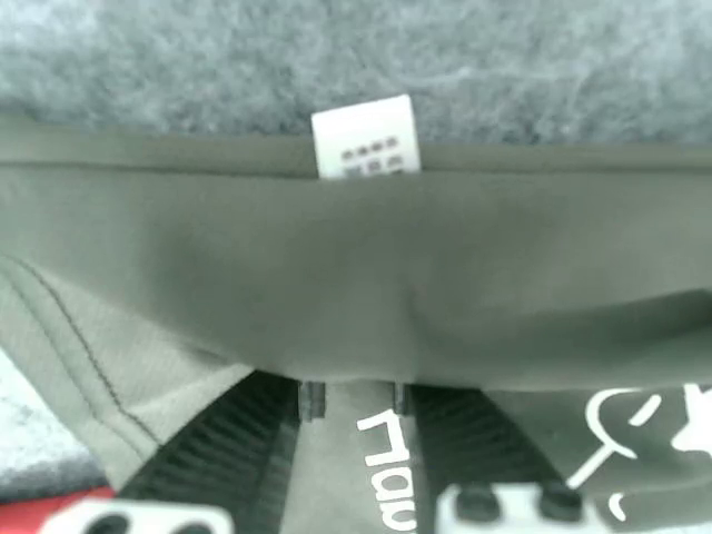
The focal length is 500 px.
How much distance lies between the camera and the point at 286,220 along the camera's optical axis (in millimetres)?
93

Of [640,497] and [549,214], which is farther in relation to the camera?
[640,497]

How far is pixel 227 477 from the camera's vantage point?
89 millimetres

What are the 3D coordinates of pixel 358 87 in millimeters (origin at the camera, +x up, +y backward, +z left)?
(31, -91, -2)

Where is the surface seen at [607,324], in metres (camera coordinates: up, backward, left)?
(-0.015, -0.121, -0.062)

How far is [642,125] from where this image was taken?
9.7 cm

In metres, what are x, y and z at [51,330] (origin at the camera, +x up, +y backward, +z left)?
(-0.015, -0.112, 0.065)

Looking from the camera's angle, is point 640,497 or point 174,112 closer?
point 174,112

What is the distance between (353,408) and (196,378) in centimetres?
3.9

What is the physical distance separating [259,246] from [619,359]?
9.1 cm

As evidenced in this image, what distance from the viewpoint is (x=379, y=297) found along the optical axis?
0.106 metres

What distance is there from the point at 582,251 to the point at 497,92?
34 mm

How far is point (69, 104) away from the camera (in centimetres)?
9.2

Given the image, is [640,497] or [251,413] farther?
[640,497]

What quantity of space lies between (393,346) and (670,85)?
0.251 ft

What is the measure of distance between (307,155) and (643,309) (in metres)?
0.086

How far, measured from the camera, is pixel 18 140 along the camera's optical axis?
9.3 centimetres

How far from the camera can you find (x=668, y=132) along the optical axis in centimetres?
9.8

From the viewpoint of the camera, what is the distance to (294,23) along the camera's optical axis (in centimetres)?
8.4

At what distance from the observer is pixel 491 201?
9.0 cm

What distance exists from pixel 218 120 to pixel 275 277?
0.032 m
